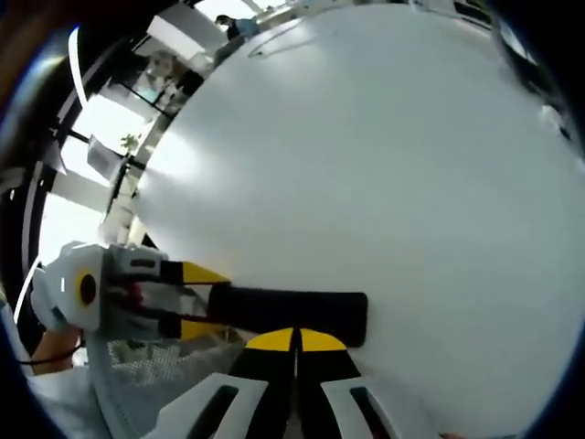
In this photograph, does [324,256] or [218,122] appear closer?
[324,256]

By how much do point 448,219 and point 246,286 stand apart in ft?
0.610

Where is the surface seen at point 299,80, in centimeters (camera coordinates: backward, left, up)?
(-24.2, -0.8, 25.2)

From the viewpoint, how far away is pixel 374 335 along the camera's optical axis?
116mm

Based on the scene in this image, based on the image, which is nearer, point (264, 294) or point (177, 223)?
point (264, 294)

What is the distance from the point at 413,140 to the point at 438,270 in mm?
114

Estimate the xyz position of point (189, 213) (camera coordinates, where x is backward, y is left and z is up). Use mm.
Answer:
(-273, 166, 34)

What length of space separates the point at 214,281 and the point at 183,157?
1.159 ft

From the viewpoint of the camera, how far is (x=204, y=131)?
1.175 feet

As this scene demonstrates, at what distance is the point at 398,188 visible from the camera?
13.5 centimetres

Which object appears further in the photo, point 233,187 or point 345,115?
point 233,187

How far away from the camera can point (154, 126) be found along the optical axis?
150.4cm

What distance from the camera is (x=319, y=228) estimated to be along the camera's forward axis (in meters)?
0.160

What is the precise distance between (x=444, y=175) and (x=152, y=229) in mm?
509

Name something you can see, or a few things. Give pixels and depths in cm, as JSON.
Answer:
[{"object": "remote", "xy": [292, 313], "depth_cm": 13.3}]

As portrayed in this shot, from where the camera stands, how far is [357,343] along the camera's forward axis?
0.115 m

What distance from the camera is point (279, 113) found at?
23.4 centimetres

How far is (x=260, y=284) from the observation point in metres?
0.173
